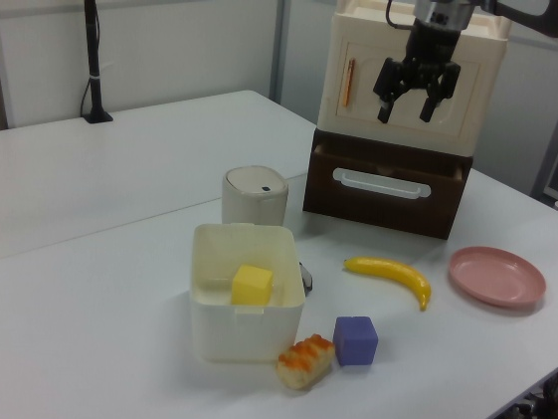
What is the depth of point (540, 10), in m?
0.674
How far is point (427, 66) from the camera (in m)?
0.982
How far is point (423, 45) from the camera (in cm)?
94.3
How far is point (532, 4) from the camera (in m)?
0.680
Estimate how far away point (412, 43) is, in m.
0.957
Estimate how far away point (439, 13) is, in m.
0.905
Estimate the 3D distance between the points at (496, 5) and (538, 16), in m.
0.057
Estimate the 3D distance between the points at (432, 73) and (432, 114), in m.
0.087
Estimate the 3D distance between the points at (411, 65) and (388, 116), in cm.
9.1
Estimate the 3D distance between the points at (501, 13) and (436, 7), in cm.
20.5
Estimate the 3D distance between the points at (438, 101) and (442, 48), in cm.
11.7
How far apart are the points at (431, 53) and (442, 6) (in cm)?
7.1
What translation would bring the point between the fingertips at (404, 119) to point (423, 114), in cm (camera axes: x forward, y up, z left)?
1.9, 1.2, -3.8
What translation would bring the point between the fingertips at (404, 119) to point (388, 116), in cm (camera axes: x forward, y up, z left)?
-3.4, -0.2, 3.5
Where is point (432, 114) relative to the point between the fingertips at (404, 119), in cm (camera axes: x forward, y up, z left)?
0.5, 1.0, -5.0
